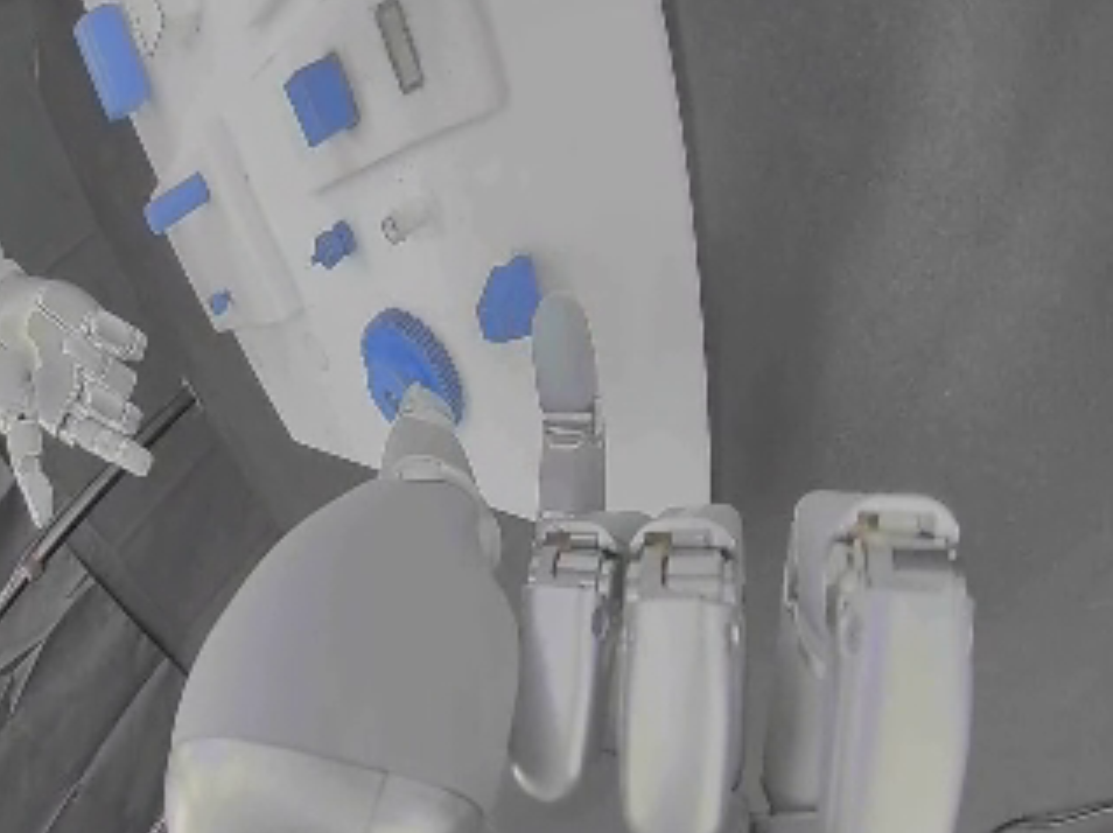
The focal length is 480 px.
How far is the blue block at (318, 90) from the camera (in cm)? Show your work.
True span ~ 2.1 cm
Endpoints: (309, 66), (335, 131)
Span in the image = sqrt((335 - 309)**2 + (131 - 66)**2) = 70 px
Distance = focal length * true span / span in the image = 480 * 2.1 / 70 = 14.4 cm
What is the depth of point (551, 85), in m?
0.115
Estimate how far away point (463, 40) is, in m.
0.113
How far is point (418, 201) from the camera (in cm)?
16.6
